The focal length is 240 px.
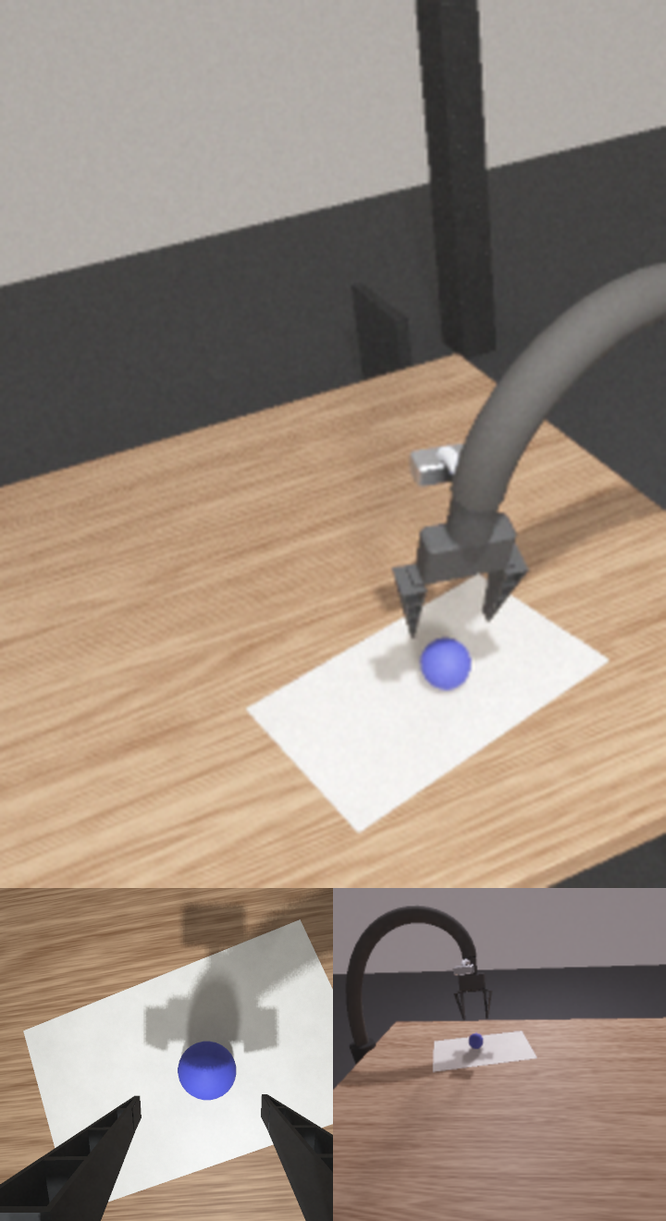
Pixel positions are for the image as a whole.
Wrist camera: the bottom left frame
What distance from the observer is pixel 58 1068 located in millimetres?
304

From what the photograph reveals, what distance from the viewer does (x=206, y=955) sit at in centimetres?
27.1

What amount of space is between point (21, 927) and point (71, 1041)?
16.5 cm

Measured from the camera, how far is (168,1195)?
267mm

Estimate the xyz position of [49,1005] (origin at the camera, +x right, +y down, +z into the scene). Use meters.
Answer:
(-0.138, -0.061, 0.313)

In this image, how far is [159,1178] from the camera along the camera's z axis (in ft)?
0.885

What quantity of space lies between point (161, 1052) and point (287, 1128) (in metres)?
0.181

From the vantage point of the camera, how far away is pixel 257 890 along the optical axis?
0.262 metres

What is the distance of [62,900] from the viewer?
0.318m

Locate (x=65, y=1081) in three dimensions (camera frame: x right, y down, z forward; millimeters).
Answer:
(-113, 31, 301)

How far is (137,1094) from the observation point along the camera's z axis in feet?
0.920

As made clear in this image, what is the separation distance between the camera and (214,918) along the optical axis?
0.271 metres

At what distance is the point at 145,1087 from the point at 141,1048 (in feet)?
0.143
